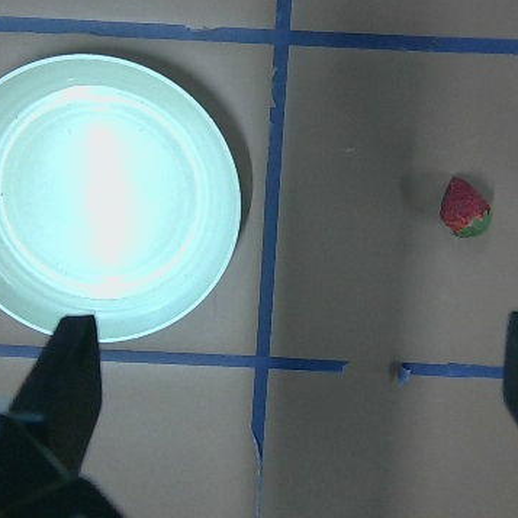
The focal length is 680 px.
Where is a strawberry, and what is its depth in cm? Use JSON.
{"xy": [465, 209], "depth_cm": 44.4}
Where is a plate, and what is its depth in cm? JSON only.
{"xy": [90, 192], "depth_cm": 46.4}
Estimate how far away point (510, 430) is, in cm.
51.3
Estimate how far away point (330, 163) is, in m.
0.463
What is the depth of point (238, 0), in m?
0.438
